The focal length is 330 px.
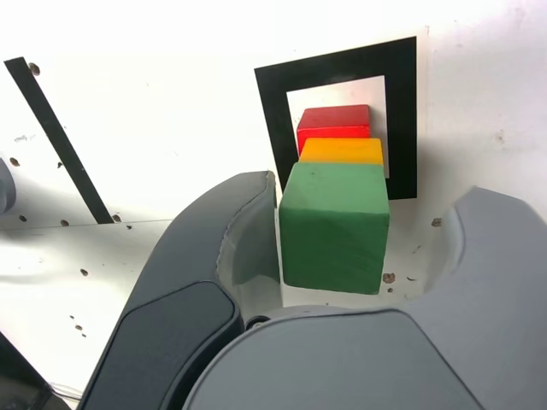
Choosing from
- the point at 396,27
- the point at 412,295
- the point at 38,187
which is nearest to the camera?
the point at 396,27

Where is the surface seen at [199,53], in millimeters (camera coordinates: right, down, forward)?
(-47, -100, 217)

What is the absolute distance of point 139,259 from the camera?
337 mm

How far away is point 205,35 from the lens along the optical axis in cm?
21.0

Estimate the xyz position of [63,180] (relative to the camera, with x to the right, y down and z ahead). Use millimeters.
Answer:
(-189, -23, 302)

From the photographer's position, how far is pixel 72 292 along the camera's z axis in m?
0.40

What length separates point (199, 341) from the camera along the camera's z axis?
0.06 m

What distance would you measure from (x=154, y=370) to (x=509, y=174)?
0.792ft

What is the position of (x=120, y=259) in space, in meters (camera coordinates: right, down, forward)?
(-0.155, 0.056, 0.343)

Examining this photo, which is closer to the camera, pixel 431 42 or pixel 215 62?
pixel 431 42

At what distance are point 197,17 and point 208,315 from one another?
0.20 metres

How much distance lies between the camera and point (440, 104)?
0.20 metres

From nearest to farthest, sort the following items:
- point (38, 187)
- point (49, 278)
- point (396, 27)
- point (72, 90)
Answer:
point (396, 27)
point (72, 90)
point (38, 187)
point (49, 278)

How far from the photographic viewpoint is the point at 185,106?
0.24m

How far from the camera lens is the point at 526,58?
18.2 cm

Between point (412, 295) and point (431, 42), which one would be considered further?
point (412, 295)

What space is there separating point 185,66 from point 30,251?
295 millimetres

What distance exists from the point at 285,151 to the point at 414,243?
124mm

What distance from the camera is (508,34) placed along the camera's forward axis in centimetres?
17.8

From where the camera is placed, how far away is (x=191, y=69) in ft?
0.73

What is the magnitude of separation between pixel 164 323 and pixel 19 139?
30.6 cm

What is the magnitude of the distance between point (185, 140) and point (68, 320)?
33.3 centimetres

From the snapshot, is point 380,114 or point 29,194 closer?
point 380,114
